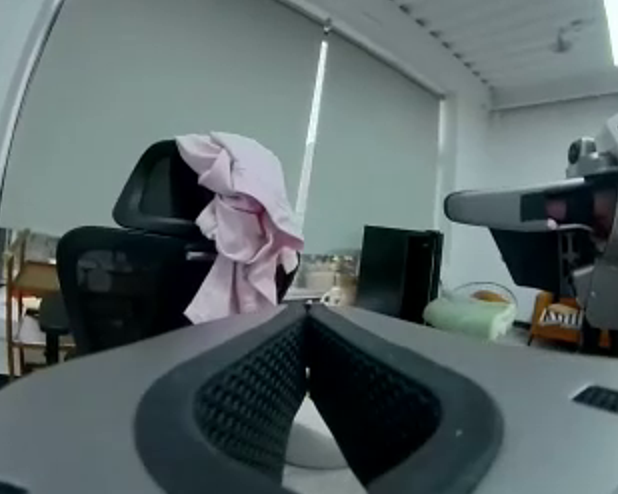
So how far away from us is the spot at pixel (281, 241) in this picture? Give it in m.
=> 0.565m
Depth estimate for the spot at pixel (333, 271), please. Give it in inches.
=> 97.6in
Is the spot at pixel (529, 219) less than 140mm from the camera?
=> No
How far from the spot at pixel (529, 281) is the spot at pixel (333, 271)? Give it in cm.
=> 224.5cm
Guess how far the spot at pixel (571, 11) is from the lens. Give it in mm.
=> 1516mm
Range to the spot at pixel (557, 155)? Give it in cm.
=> 286.4cm
